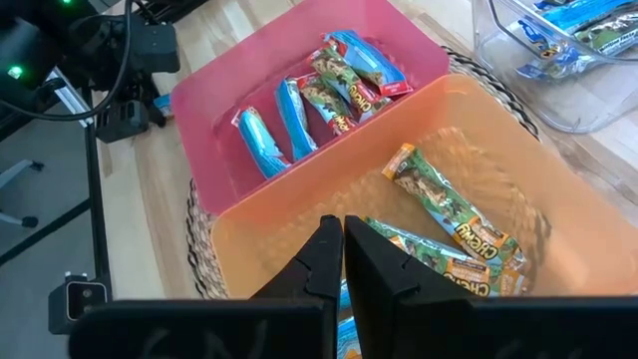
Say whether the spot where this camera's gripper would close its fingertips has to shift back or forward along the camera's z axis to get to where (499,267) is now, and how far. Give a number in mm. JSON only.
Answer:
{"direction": "forward", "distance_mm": 124}

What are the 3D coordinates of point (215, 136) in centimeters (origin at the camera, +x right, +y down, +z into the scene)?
(-12.9, -5.3, 41.4)

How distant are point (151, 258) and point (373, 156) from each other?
0.283m

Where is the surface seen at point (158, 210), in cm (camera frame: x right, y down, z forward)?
(-19.8, 4.2, 40.4)

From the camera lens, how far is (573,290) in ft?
0.771

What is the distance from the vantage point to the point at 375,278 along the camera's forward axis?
0.071m

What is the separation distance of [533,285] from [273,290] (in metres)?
0.261

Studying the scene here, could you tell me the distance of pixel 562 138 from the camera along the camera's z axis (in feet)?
0.942

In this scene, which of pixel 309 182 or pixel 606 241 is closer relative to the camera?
pixel 606 241

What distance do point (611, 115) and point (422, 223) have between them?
0.619 ft

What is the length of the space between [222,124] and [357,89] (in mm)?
186

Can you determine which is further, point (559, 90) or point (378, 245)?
point (559, 90)

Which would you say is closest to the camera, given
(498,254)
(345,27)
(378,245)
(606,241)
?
(378,245)

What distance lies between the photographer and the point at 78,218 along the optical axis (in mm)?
1662

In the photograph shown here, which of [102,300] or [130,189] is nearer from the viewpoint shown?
[102,300]

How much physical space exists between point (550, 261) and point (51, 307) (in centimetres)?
46.2

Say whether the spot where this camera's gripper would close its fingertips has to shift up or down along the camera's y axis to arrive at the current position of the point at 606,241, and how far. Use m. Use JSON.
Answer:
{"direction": "down", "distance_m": 0.023}

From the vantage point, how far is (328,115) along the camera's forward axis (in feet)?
1.108

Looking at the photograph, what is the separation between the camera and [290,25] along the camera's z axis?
0.379 metres

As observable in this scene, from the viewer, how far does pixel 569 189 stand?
0.698ft

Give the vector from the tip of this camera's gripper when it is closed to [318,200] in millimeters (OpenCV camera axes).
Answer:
(-9, 5, 218)

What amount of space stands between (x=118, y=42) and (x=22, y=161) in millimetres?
2229

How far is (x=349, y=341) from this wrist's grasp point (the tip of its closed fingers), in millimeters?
176

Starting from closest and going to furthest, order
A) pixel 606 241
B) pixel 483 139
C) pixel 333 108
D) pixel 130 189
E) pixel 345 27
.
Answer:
pixel 606 241, pixel 483 139, pixel 333 108, pixel 345 27, pixel 130 189

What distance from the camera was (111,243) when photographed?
0.409m

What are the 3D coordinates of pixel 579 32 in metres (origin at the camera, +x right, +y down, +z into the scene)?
(0.241, -0.133, 0.295)

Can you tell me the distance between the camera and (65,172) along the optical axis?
6.095ft
